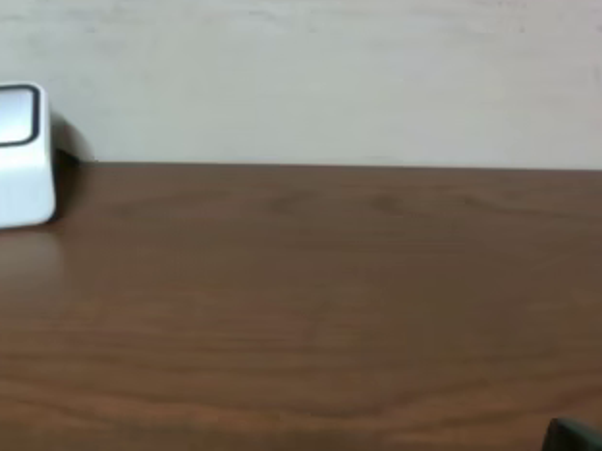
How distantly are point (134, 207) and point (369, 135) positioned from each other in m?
0.233

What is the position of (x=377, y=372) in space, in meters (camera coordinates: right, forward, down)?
(0.042, 0.361, 0.084)

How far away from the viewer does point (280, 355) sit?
1.208ft

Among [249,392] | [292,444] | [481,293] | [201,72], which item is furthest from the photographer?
[201,72]

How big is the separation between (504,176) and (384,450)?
370 millimetres

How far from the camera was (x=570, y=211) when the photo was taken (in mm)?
559

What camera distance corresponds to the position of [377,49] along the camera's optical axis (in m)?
0.572

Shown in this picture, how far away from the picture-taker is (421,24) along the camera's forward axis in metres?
0.564

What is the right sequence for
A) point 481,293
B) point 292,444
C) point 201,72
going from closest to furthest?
point 292,444 < point 481,293 < point 201,72

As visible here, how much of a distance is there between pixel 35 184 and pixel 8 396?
0.197 meters

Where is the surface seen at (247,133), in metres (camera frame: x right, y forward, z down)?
(-0.053, 0.604, -0.088)

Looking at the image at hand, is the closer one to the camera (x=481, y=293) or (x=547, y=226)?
(x=481, y=293)

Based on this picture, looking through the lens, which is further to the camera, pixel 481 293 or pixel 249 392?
pixel 481 293

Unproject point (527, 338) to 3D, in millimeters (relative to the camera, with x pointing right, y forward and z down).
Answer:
(135, 398, 69)

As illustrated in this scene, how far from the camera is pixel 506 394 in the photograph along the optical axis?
0.353 metres

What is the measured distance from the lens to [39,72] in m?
0.565

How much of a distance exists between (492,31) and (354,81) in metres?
0.122

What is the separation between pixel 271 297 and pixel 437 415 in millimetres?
134

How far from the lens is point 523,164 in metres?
0.633

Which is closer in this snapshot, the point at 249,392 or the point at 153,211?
the point at 249,392

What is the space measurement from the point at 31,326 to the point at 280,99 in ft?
1.045

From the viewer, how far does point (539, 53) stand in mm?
580

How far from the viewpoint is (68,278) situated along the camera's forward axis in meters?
0.424
